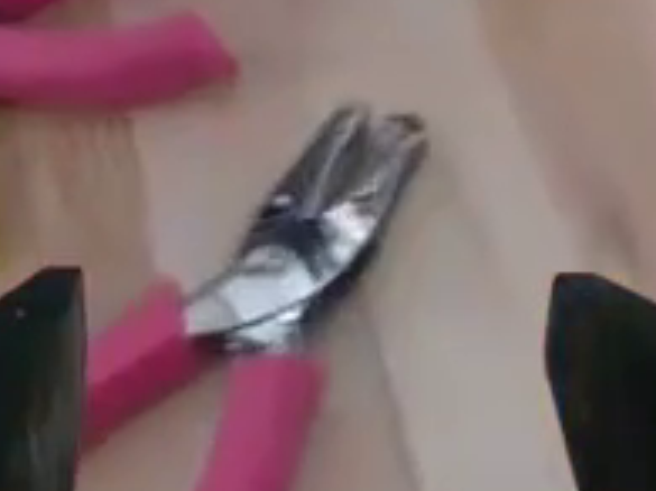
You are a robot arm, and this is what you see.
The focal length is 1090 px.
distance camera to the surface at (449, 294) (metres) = 0.23
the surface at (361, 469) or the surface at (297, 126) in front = surface at (361, 469)
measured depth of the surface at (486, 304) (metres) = 0.23
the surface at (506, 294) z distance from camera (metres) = 0.23
